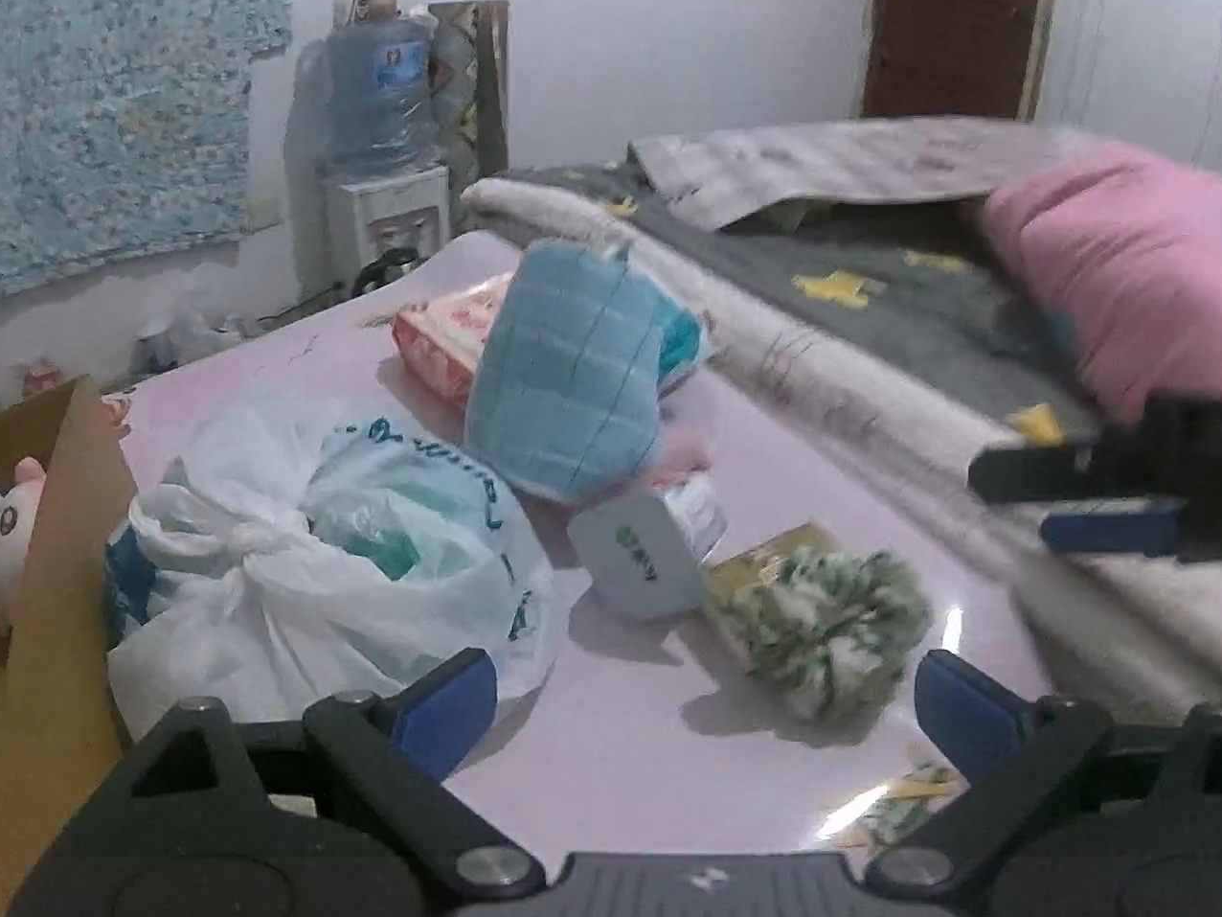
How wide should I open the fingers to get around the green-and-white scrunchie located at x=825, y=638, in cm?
That'd be about 7.8 cm.
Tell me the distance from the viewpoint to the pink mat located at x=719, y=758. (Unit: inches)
It's about 11.7 in away.
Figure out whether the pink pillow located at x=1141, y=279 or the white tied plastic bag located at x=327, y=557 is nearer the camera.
I'd say the white tied plastic bag.
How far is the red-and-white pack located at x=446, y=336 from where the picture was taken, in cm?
The depth is 47.5 cm.
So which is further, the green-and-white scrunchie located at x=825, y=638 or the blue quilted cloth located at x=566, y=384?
The blue quilted cloth is the farther one.
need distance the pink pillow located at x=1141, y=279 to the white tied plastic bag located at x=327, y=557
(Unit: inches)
Roughly 21.2 in.
